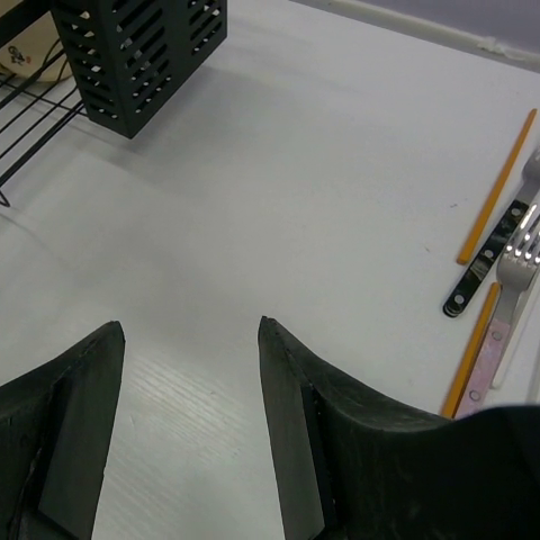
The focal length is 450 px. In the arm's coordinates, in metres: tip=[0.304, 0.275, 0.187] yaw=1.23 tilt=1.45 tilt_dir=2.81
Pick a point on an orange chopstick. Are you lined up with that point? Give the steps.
Orange chopstick: pixel (487, 208)
Where the gripper would land, going straight down: (222, 440)
Gap right in the picture ≈ 0.217 m
Gap up in the picture ≈ 0.166 m
Picture right, in the arm's axes = (cos(yaw), sin(yaw)) = (cos(1.23), sin(1.23)) = (0.334, 0.942)
Picture up, in the arm's axes = (-sin(yaw), cos(yaw)) = (-0.942, 0.334)
Move = gap right × picture right + gap up × picture up = 0.217 × (0.334, 0.942) + 0.166 × (-0.942, 0.334) = (-0.084, 0.260) m
New position = tip + move = (0.304, 0.275) + (-0.084, 0.260) = (0.220, 0.535) m
Distance to move = √((-0.084)² + 0.260²) = 0.273 m
Lined up (within 0.02 m)? 0.273 ≥ 0.02, so no
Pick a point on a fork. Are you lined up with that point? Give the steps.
Fork: pixel (527, 248)
Where the gripper would land, going straight down: (222, 440)
Gap right in the picture ≈ 0.234 m
Gap up in the picture ≈ 0.129 m
Picture right, in the arm's axes = (cos(yaw), sin(yaw)) = (cos(1.23), sin(1.23)) = (0.334, 0.942)
Picture up, in the arm's axes = (-sin(yaw), cos(yaw)) = (-0.942, 0.334)
Move = gap right × picture right + gap up × picture up = 0.234 × (0.334, 0.942) + 0.129 × (-0.942, 0.334) = (-0.043, 0.264) m
New position = tip + move = (0.304, 0.275) + (-0.043, 0.264) = (0.261, 0.539) m
Distance to move = √((-0.043)² + 0.264²) = 0.267 m
Lined up (within 0.02 m)? 0.267 ≥ 0.02, so no
